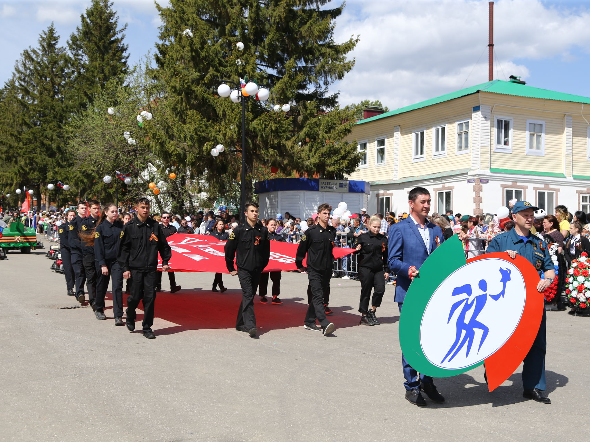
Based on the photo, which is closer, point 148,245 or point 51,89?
point 148,245

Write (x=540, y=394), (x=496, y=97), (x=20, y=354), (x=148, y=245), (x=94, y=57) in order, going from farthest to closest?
(x=94, y=57) > (x=496, y=97) > (x=148, y=245) > (x=20, y=354) > (x=540, y=394)

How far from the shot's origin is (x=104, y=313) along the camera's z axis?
11.4m

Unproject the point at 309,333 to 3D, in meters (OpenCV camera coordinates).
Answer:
(0.24, 1.87, 9.72)

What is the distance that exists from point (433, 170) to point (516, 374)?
1000 inches

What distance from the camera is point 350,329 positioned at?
1006 centimetres

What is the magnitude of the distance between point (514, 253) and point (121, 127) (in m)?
36.7

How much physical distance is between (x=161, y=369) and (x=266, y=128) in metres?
22.1

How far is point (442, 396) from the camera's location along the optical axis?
591 cm

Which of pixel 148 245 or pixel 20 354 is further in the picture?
pixel 148 245

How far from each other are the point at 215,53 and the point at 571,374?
25.7 meters

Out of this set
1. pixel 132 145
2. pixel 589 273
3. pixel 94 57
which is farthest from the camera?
pixel 94 57

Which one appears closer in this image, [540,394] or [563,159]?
[540,394]

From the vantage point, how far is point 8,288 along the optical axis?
15.3 metres

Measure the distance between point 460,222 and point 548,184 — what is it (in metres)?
13.4

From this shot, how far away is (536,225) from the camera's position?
40.6ft

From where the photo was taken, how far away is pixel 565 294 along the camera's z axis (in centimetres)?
1389

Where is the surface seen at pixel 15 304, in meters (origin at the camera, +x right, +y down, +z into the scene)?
(-5.91, 1.76, 12.54)

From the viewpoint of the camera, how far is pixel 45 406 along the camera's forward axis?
5.58m

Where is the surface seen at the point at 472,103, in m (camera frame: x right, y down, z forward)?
(8.75, -5.81, 28.72)

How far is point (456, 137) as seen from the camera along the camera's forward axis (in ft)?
97.6

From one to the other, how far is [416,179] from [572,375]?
25907mm

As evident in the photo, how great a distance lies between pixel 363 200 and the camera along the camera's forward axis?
3066 cm
